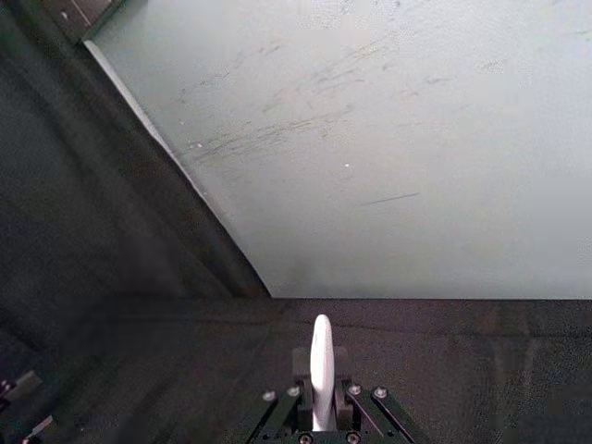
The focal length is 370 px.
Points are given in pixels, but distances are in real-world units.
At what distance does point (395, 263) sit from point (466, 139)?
1.067 feet

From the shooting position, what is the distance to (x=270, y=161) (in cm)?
77.3

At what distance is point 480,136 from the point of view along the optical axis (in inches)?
21.93

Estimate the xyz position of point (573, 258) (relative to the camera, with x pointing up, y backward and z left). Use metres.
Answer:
(-0.061, -0.618, -0.475)

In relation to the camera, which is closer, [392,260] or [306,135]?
[306,135]

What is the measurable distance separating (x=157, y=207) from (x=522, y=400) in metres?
0.829

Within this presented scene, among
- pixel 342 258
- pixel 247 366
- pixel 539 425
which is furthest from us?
pixel 342 258

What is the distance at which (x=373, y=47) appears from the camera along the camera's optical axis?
54.4cm

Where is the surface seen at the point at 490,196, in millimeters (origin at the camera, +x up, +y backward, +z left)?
(44, -611, -329)

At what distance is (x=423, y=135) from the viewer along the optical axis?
0.595 metres

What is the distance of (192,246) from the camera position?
95.3 centimetres

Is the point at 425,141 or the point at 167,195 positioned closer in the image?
the point at 425,141

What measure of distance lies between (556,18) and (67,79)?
2.815ft

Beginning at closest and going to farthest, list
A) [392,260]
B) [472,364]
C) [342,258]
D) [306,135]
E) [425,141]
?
1. [472,364]
2. [425,141]
3. [306,135]
4. [392,260]
5. [342,258]

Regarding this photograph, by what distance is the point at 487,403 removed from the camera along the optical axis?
0.278 m

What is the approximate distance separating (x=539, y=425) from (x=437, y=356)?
89mm

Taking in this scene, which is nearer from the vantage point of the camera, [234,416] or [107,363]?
[234,416]

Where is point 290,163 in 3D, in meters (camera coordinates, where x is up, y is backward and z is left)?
(0.123, -0.752, 0.009)

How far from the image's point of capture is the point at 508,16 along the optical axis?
17.82 inches

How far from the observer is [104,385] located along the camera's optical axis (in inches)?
21.98

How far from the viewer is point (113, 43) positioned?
75.3cm

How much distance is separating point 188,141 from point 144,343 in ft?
1.507

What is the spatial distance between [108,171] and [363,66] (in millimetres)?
615
